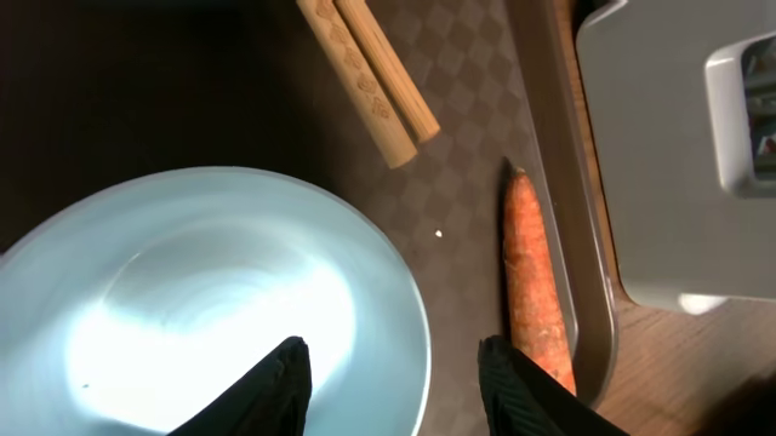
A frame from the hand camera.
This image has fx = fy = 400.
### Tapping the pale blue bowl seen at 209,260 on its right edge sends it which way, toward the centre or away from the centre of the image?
away from the centre

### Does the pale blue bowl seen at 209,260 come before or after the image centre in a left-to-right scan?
before

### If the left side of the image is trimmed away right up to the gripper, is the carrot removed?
no

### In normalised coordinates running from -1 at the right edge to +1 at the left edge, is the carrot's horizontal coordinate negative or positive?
negative

